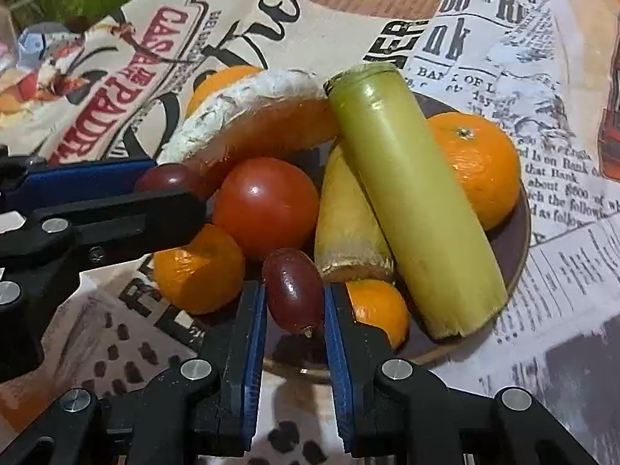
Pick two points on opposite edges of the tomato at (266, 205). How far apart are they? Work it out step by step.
Real span: about 4.4 cm
Edges: (231, 170), (304, 244)
Span in pixels = sqrt((304 - 231)^2 + (244 - 170)^2) = 104 px
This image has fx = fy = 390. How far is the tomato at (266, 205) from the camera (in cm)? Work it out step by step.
Distance = focal length * real span / span in pixels = 390 * 4.4 / 104 = 16.5 cm
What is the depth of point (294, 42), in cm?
33.8
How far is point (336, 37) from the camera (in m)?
0.34
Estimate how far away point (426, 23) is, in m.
0.32
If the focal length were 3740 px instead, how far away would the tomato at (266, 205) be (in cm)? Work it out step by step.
Distance = focal length * real span / span in pixels = 3740 * 4.4 / 104 = 158.2 cm
